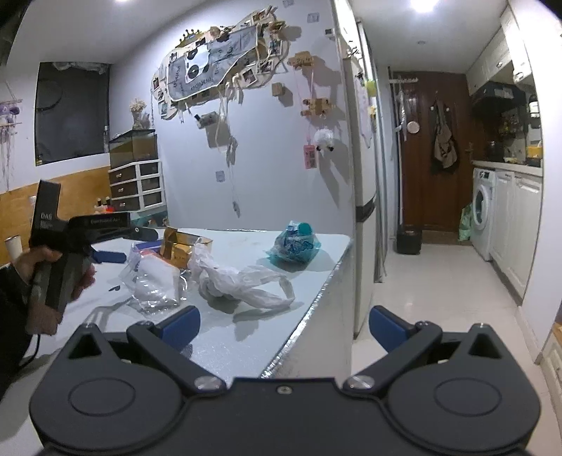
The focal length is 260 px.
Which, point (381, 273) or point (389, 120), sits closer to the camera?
point (381, 273)

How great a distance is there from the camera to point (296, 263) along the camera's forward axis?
0.444m

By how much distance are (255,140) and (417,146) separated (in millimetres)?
2291

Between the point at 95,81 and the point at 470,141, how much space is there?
3.813 meters

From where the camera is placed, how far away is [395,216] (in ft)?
9.012

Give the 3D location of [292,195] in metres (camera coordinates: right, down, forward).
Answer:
(0.023, -0.220, 1.174)

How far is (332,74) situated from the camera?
0.918m

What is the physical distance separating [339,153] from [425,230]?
235.6 centimetres

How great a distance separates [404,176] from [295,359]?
3.004 metres

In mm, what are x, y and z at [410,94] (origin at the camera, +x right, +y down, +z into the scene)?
(1443, -1745, 2459)

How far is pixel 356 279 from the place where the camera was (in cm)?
120.5

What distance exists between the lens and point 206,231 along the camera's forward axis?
2.412 feet

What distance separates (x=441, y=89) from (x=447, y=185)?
1181 mm

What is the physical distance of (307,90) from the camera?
3.226 feet

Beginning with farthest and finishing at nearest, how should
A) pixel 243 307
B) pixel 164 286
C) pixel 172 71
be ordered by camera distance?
pixel 172 71, pixel 164 286, pixel 243 307

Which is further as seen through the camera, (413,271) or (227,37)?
(413,271)

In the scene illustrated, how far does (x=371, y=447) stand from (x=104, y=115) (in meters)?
2.386

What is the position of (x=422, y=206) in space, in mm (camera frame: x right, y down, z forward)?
(1612, -447, 2795)

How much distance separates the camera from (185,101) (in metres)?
1.248

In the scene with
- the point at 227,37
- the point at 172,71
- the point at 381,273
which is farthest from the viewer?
the point at 381,273

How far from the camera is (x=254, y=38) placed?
970mm

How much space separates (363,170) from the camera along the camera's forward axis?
107.7 centimetres

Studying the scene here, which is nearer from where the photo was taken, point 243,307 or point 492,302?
point 243,307
